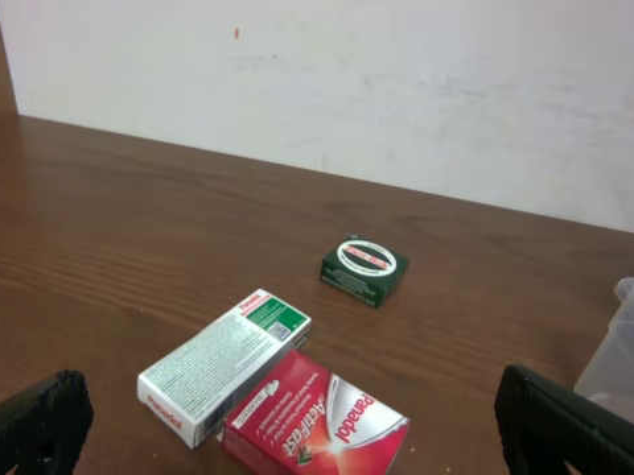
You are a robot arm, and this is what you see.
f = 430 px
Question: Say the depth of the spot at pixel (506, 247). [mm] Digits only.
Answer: 516

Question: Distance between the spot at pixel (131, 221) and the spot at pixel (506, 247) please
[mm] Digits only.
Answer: 424

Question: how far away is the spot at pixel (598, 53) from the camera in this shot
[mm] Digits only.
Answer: 502

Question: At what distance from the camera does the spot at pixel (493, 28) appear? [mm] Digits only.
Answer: 502

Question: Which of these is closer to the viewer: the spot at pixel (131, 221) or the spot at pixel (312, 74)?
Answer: spot at pixel (131, 221)

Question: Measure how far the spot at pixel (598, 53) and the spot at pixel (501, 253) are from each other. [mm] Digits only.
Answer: 249

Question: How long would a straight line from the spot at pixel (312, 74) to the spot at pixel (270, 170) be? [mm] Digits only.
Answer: 140

